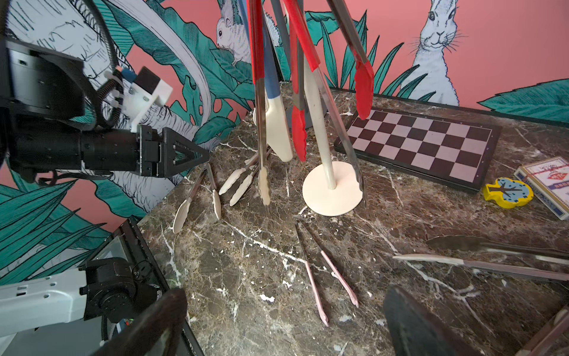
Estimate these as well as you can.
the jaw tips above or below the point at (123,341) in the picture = above
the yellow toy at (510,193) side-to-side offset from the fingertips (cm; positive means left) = -38
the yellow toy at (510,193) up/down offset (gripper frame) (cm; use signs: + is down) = 7
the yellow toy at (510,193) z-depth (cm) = 33
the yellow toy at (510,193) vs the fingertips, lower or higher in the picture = higher
